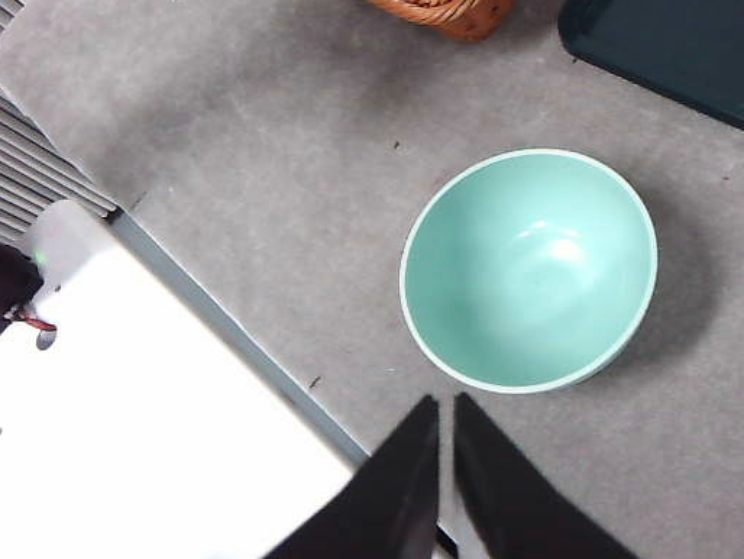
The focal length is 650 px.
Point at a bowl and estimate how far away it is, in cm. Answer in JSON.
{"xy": [529, 264], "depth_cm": 35.1}
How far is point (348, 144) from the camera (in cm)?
43.6
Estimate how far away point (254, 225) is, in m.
0.437
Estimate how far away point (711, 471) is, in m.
0.288
